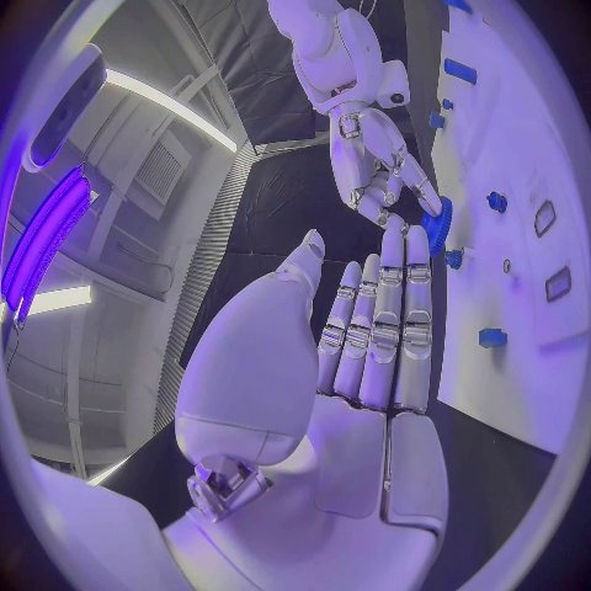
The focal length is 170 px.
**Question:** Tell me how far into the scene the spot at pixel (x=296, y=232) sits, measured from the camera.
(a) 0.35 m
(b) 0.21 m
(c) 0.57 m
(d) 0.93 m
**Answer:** d

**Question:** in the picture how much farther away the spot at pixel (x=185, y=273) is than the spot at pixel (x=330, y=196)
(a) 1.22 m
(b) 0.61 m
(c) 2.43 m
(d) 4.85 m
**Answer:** b

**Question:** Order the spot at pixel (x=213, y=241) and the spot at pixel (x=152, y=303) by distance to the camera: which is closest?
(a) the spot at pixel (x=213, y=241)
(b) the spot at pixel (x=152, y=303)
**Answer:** a

